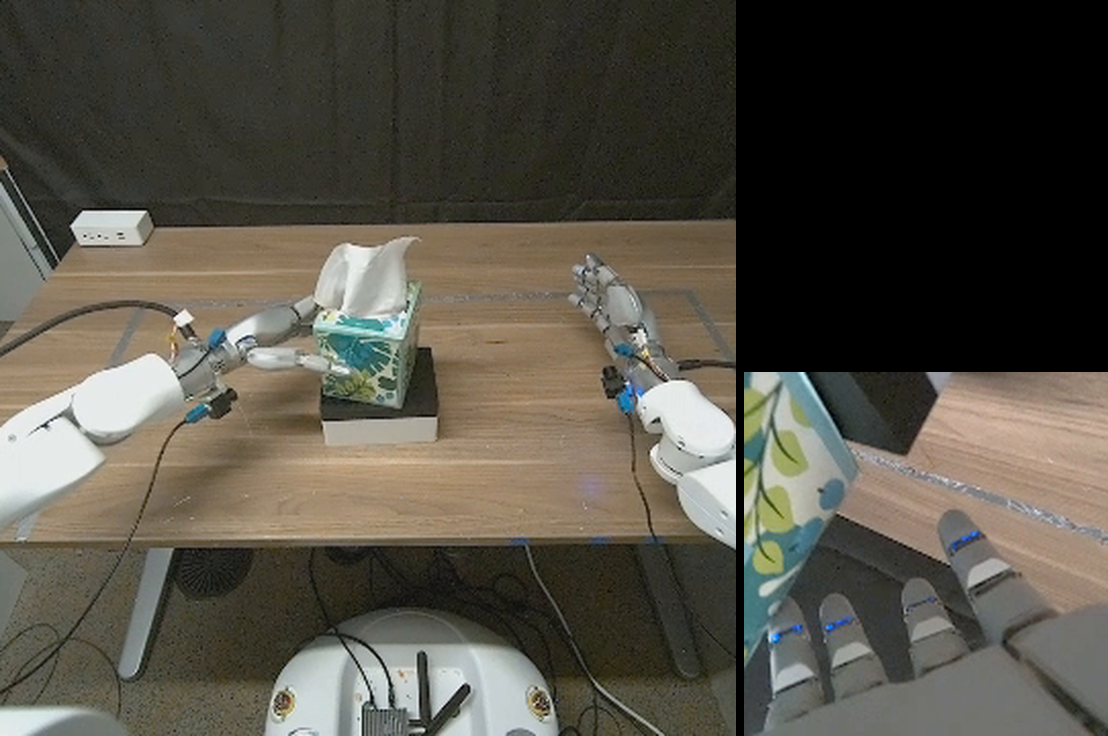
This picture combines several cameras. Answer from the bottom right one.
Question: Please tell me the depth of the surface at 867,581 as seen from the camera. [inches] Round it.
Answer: The surface at 867,581 sits about 29in away.

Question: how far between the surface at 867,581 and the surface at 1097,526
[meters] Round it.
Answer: Best guess: 0.45m.

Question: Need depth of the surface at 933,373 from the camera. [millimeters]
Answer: Somewhere near 167mm.

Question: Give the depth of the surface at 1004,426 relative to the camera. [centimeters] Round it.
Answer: Approximately 30cm.

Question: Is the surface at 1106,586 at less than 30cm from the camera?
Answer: No.

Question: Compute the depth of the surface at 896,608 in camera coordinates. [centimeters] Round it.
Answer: Around 71cm.

